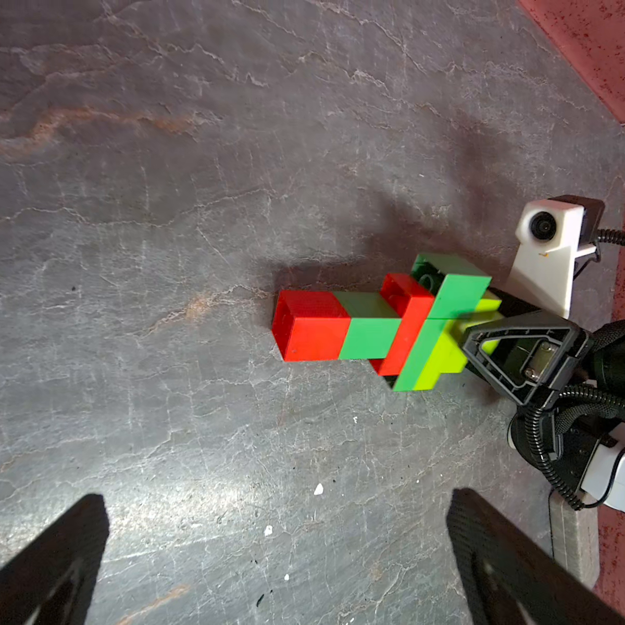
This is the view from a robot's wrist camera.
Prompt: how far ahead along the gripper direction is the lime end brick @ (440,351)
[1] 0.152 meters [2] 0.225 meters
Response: [1]

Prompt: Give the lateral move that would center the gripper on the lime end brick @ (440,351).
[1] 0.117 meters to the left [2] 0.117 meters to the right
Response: [2]

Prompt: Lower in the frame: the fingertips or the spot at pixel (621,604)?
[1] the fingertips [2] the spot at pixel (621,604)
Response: [2]

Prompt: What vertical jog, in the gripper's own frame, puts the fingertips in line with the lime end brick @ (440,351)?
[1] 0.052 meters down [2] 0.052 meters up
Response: [1]

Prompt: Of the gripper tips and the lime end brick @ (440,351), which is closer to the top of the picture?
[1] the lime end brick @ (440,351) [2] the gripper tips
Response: [1]

